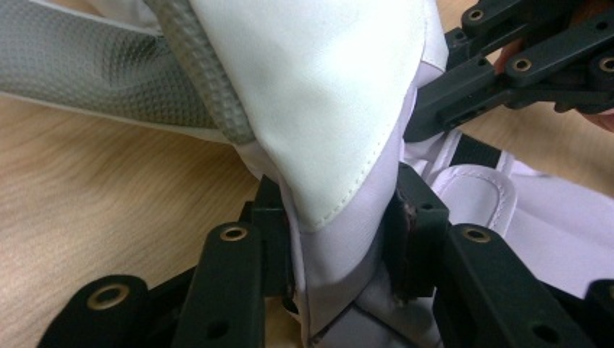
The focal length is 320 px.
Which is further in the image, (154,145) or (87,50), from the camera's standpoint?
(154,145)

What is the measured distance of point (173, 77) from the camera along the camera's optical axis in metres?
0.10

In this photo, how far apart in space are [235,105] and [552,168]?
0.24 meters

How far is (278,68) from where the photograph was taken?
0.06 metres

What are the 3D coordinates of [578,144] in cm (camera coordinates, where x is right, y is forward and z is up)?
(20.8, 23.9, 2.3)

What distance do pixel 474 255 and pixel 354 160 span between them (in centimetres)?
3.0

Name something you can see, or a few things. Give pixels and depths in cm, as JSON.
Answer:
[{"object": "grey textured strip", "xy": [109, 80], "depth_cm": 10.1}, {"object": "lilac cloth", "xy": [341, 245], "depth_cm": 7.4}]

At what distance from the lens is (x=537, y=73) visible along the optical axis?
0.10 metres

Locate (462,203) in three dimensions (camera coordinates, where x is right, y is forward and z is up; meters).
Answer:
(0.044, 0.088, -0.008)

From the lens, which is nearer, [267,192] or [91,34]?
[267,192]

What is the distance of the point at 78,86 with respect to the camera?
10.1 centimetres

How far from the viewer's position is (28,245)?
0.10 m

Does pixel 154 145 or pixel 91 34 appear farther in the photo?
pixel 154 145

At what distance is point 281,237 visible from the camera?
3.02 inches

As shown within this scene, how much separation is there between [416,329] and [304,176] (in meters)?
0.05

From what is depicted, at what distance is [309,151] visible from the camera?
0.06 metres

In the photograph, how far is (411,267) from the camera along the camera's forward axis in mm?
75

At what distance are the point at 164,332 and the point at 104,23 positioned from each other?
10.5cm
